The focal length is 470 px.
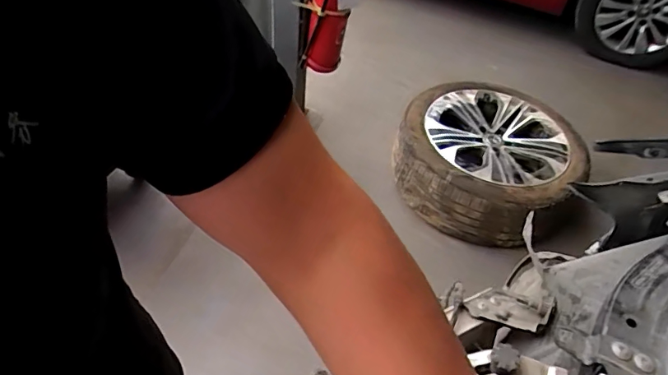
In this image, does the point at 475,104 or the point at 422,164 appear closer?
the point at 422,164

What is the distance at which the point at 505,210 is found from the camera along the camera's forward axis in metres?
1.44

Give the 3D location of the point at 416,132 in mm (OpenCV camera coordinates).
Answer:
(278, -184, 1586)

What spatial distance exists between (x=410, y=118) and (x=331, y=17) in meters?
0.43

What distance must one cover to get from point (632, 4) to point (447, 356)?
8.358 feet

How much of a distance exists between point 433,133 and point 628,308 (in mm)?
1189

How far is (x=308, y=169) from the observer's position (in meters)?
0.24

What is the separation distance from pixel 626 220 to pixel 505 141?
0.96 metres

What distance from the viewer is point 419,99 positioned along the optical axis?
172.2 cm

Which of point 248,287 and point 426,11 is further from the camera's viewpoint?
point 426,11

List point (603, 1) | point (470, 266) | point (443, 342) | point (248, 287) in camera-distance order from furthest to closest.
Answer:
point (603, 1) > point (470, 266) > point (248, 287) > point (443, 342)

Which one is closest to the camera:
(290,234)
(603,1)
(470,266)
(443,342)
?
(290,234)

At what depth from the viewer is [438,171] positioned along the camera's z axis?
4.883ft

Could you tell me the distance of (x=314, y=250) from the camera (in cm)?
23.9

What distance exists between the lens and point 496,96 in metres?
1.72

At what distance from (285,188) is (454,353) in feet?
0.44

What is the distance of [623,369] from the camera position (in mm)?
427

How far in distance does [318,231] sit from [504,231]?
138.6 cm

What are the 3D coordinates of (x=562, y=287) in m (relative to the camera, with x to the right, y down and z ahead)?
(0.342, 0.150, 0.705)

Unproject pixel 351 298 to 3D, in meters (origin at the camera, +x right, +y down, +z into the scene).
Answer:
(0.009, 0.058, 0.245)

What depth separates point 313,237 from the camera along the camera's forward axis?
0.24 metres

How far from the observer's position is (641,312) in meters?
0.47

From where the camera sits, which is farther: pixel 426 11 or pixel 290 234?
pixel 426 11
